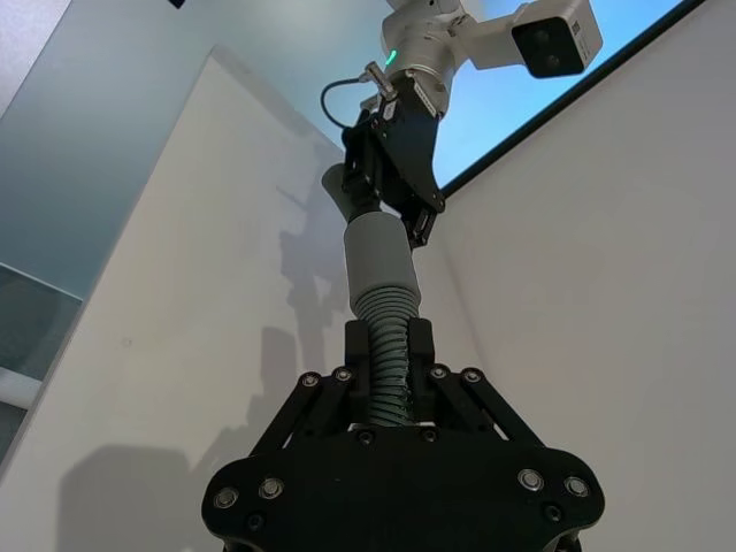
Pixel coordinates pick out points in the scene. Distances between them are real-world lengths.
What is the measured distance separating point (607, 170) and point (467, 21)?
52.5 centimetres

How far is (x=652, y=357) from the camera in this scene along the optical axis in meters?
0.617

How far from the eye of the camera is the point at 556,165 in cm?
84.3

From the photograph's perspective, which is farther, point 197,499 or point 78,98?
point 78,98

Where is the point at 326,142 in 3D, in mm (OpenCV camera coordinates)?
(-71, -216, 728)

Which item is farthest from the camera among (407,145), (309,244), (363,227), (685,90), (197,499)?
(685,90)

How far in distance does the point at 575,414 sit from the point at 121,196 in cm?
91.9

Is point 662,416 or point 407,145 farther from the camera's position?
point 662,416

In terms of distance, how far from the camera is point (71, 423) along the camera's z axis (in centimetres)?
21.5

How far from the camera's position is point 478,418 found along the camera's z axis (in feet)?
0.451

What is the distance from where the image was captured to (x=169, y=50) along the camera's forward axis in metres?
0.730

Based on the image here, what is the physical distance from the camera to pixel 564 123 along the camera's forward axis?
0.860 meters

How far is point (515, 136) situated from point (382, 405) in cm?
87.7

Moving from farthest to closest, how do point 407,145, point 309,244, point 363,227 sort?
point 309,244
point 407,145
point 363,227

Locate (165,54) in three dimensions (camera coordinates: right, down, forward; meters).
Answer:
(-0.337, -0.363, 0.735)

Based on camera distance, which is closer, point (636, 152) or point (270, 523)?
point (270, 523)

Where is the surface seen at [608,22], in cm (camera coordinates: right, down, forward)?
(43.2, -45.9, 80.9)

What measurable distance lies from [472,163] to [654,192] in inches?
15.14

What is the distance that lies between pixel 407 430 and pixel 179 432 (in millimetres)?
190

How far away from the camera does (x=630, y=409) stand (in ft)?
2.010

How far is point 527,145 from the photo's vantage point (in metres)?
0.908

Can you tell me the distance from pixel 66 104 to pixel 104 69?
0.320 feet

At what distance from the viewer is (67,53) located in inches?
28.09
